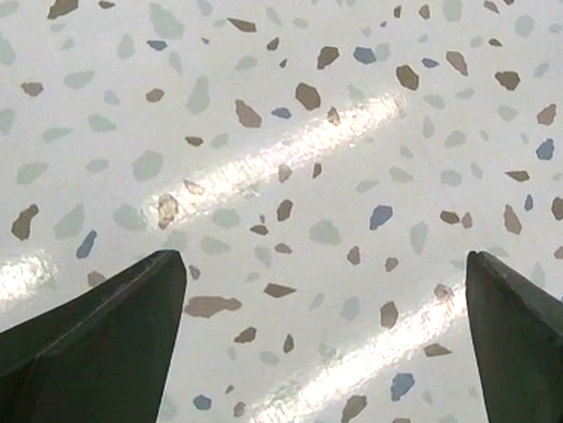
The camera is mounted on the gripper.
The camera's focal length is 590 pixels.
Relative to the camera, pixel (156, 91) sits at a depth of 35.5 centimetres.
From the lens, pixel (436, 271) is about 37.0 centimetres away.
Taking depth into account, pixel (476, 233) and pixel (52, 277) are 25.4 centimetres apart.
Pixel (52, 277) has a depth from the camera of 33.3 centimetres.
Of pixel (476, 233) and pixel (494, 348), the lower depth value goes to pixel (494, 348).
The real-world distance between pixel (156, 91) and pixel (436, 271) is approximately 20.5 centimetres.
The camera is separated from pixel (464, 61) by 39.3 centimetres.
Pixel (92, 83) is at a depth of 34.9 centimetres.
